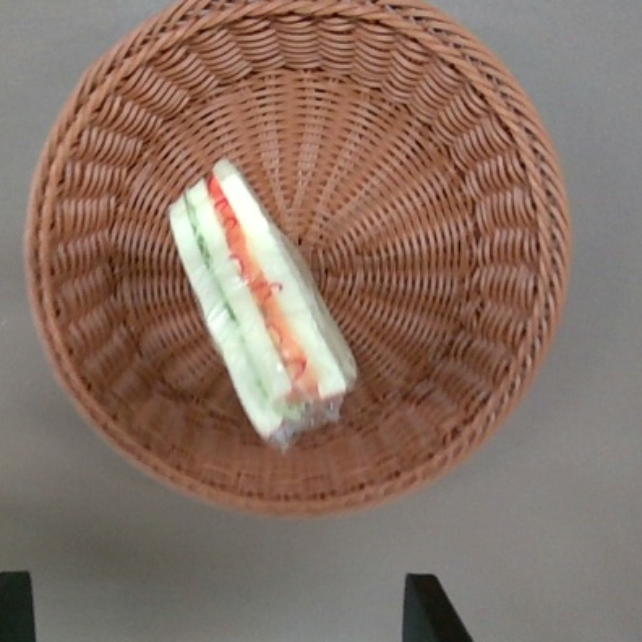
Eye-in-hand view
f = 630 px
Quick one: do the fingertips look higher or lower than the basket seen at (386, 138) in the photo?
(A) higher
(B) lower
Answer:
(B) lower
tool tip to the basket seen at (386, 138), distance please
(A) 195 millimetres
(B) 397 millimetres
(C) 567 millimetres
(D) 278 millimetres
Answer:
(D) 278 millimetres
